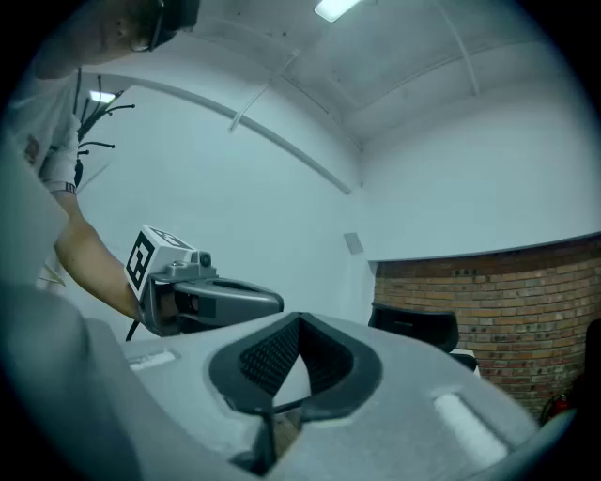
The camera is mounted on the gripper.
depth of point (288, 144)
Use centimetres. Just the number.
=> 107
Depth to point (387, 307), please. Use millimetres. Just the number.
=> 452
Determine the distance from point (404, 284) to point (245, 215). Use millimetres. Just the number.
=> 1435
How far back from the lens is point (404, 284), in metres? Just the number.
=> 1.11
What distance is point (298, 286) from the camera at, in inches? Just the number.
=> 41
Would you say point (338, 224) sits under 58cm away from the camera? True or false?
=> false
